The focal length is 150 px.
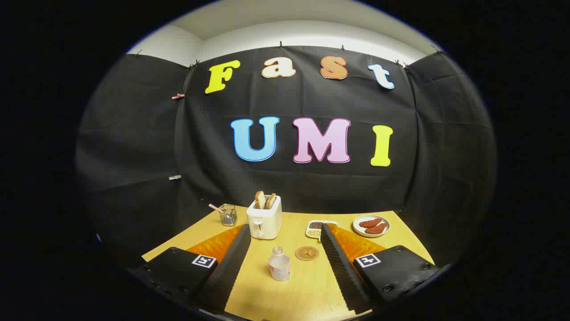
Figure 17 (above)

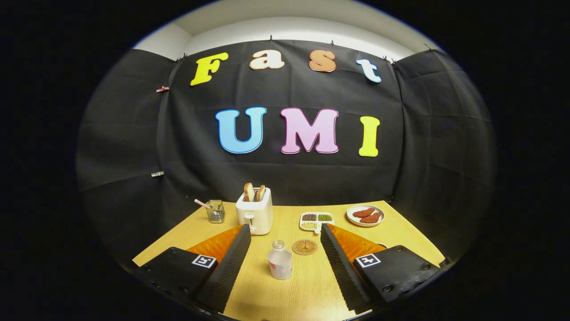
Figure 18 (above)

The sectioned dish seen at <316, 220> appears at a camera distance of 61.0 cm.
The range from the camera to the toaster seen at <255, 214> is 48.2 cm.
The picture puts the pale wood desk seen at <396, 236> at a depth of 40.3 cm.
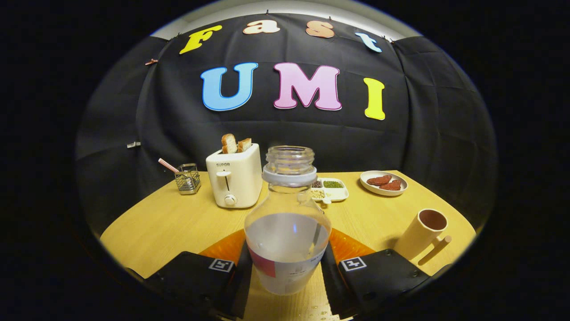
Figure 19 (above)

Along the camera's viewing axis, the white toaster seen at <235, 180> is 32.5 cm out.
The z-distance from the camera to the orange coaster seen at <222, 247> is 9.3 cm.
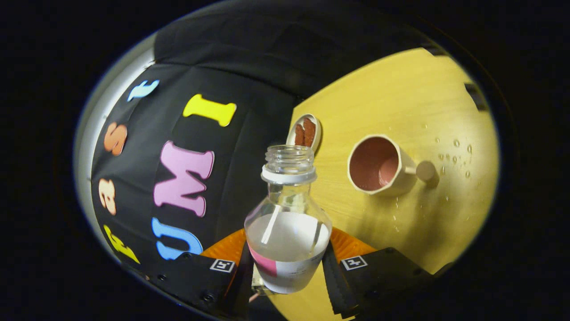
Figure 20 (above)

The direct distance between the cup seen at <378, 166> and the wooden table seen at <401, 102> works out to 15.9 cm.
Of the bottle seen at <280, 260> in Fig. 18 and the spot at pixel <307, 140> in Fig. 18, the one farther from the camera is the spot at pixel <307, 140> in Fig. 18.
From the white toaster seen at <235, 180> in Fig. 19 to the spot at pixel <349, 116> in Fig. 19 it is 64.5 cm.
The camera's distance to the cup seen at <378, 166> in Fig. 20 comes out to 19.2 cm.
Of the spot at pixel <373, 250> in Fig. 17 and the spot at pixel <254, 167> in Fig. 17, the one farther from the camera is the spot at pixel <254, 167> in Fig. 17.
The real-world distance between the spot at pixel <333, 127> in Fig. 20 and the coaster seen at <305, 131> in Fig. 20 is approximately 12.8 cm.
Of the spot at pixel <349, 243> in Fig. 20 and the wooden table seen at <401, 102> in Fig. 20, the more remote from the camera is the wooden table seen at <401, 102> in Fig. 20.
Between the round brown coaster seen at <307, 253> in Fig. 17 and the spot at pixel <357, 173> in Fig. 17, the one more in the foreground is the round brown coaster seen at <307, 253> in Fig. 17.
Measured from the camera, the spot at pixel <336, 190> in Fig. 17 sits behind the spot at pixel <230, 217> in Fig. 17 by 21.1 cm.
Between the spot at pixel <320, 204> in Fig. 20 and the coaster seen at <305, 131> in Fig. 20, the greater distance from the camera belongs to the coaster seen at <305, 131> in Fig. 20.
